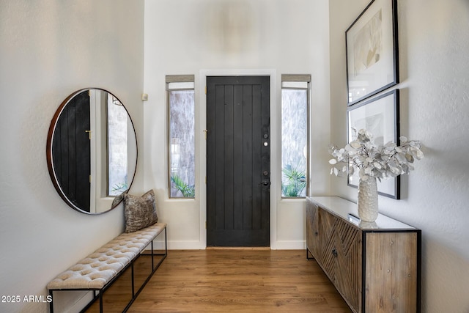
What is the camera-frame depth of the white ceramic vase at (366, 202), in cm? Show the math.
Edge pixels: (369, 176), (368, 222)
Actual size across the view ≈ 33.7 cm
Apparent size = √((369 - 368)² + (222 - 176)²) = 46 px
Focal length ≈ 200 px
Distance = focal length · actual size / apparent size = 200 · 33.7 / 46 = 146.5 cm
